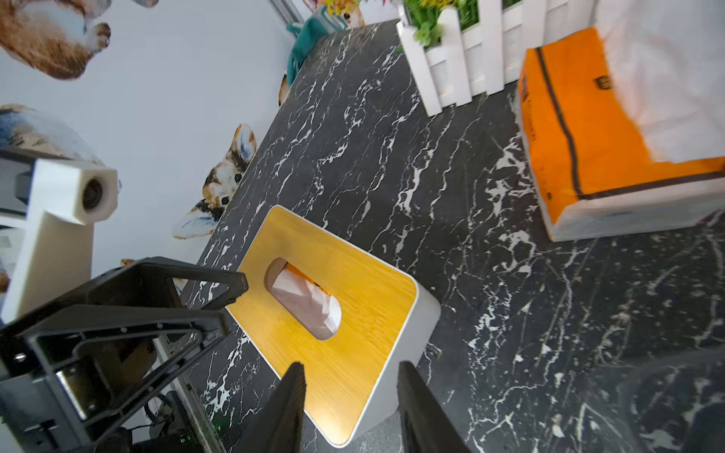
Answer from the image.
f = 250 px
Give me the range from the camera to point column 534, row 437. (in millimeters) 199 millimeters.
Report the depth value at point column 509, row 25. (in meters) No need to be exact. 0.25 meters.
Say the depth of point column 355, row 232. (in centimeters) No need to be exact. 36 centimeters.
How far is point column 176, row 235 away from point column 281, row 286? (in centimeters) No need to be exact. 44 centimeters.
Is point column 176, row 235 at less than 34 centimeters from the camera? No.
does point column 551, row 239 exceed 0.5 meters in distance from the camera No.
